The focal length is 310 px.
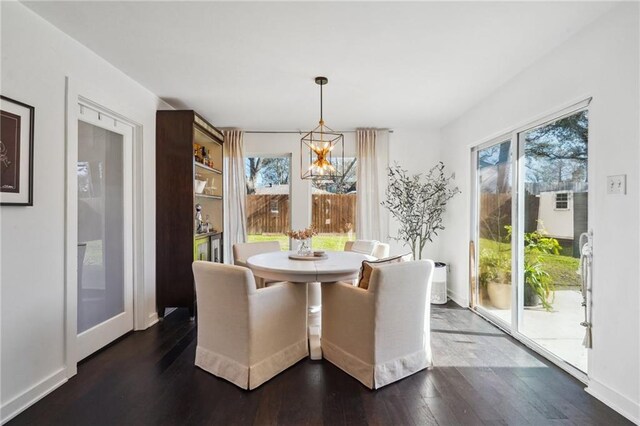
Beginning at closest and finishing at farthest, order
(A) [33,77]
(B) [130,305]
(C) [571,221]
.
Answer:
(A) [33,77] → (C) [571,221] → (B) [130,305]

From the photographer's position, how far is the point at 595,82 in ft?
6.72

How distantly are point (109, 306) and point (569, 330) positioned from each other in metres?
3.86

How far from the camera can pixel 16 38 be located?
187cm

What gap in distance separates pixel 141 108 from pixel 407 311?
10.0 feet

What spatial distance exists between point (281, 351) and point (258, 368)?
224 mm

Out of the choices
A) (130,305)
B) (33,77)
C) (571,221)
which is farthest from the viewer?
(130,305)

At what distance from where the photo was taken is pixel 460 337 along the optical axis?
2.96 meters

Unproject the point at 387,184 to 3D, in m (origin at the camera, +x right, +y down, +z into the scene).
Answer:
(0.99, -0.42, 4.62)

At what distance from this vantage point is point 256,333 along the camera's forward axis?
2.08 meters

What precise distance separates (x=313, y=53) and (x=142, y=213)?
2221 millimetres

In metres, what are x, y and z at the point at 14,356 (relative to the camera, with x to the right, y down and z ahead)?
(-1.80, 0.84, 1.85)

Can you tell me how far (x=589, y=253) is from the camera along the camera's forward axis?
2107 millimetres

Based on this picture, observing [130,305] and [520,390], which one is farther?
[130,305]

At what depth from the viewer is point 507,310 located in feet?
10.6

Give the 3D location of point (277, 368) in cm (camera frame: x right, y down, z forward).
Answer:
(-30, 111, 223)

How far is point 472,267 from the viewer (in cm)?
380

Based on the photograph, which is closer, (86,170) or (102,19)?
(102,19)

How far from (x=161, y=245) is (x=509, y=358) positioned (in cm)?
341

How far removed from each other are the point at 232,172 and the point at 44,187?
2632 mm

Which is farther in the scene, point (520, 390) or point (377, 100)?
point (377, 100)

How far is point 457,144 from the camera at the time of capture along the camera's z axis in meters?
4.14

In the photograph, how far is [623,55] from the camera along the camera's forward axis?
1.85 metres
